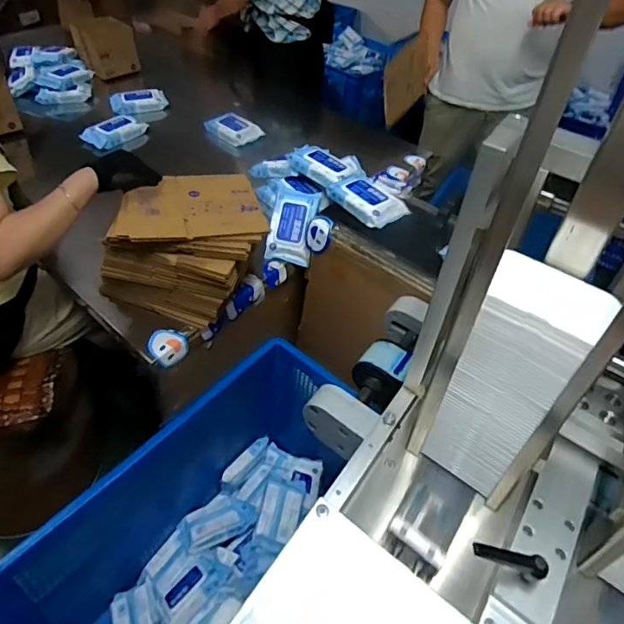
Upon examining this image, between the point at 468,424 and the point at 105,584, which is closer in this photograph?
the point at 468,424

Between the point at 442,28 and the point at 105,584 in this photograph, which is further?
the point at 442,28

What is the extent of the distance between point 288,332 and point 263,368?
4.77 inches

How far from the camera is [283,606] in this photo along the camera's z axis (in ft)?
1.609

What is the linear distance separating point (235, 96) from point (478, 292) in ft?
5.247

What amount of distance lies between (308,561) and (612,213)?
0.416 metres

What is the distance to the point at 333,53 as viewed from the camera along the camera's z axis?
2495mm

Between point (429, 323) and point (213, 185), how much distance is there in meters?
0.580

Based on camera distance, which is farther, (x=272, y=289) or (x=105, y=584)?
(x=105, y=584)

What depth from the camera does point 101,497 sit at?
1.034 metres

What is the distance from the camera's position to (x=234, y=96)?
1.745 m

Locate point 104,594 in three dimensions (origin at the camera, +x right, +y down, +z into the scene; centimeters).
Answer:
(-48.8, 64.1, 125.8)

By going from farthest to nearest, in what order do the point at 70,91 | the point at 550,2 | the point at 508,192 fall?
the point at 70,91
the point at 550,2
the point at 508,192

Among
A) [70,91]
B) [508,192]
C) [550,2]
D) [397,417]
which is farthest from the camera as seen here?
[70,91]

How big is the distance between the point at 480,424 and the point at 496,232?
0.240 metres

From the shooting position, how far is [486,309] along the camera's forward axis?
0.437 meters

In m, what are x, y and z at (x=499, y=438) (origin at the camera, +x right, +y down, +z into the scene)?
(0.189, 0.122, 0.537)

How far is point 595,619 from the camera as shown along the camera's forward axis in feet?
1.835

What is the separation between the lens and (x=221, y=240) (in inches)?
34.69

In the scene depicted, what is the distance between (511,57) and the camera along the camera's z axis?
1454mm

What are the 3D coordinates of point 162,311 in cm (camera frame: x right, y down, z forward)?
(-29.4, -0.7, 96.3)

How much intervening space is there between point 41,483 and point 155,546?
335 millimetres

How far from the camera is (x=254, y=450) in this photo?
1.420 m
